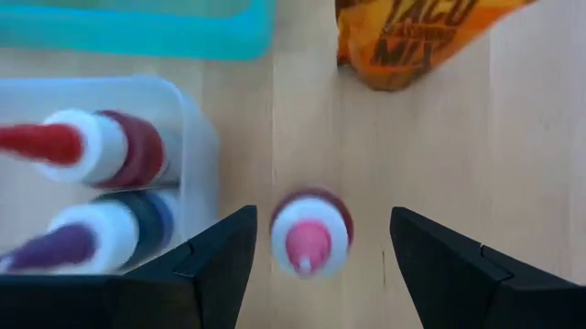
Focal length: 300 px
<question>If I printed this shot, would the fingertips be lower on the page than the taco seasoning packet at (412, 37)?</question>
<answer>yep</answer>
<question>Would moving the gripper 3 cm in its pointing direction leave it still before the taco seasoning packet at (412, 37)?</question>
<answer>yep</answer>
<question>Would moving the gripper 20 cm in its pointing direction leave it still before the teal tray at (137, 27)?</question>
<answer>nope</answer>
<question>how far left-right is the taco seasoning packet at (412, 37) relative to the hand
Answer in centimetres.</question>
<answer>right 4.2</answer>
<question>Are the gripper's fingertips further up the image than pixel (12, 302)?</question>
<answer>yep</answer>
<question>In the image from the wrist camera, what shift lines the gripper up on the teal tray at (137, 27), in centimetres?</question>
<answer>left 9.6, up 7.2</answer>
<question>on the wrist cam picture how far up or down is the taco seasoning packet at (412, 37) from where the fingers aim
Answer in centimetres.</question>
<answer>up 6.5</answer>
